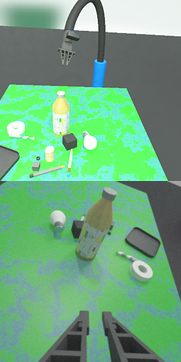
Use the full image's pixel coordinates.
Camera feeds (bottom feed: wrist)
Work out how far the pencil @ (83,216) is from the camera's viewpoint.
55.4 cm from the camera.

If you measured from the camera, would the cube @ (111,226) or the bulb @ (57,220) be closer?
It looks like the bulb is nearer.

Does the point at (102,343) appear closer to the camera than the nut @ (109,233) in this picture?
Yes.

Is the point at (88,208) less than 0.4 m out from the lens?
No.

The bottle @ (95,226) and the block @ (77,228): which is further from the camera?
The block lies farther out.

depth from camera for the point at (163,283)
Looks like 47.4 cm.

